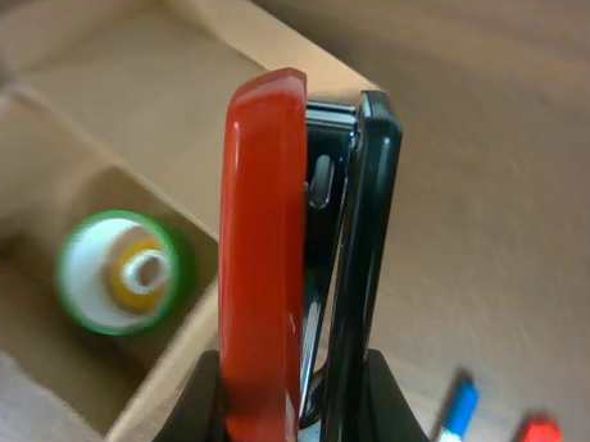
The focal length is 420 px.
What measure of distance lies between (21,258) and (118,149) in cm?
16.9

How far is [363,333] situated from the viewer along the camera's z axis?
0.08 m

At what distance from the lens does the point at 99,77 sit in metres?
0.29

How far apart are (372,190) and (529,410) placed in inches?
13.00

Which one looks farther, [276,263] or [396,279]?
[396,279]

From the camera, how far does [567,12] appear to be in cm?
33.6

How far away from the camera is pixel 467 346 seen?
1.058 feet

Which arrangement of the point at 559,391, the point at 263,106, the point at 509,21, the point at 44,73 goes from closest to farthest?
the point at 263,106, the point at 44,73, the point at 559,391, the point at 509,21

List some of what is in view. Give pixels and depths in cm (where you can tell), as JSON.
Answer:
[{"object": "red pen", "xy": [536, 433]}, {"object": "box", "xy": [40, 130], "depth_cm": 30.4}, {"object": "blue pen", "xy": [461, 405], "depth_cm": 30.8}]

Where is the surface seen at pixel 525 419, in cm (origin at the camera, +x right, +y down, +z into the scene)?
(17.5, 15.1, 31.5)

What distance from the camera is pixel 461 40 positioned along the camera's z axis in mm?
342

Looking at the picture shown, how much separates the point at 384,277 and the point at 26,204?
30.4 cm

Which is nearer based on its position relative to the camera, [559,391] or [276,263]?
[276,263]

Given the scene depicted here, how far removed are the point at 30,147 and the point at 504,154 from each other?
0.37 metres

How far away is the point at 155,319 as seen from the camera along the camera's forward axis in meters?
0.32

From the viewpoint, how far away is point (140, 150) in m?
0.28

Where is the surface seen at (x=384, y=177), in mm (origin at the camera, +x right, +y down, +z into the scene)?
(15, -7, 71)

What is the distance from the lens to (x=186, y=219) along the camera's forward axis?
1.147ft
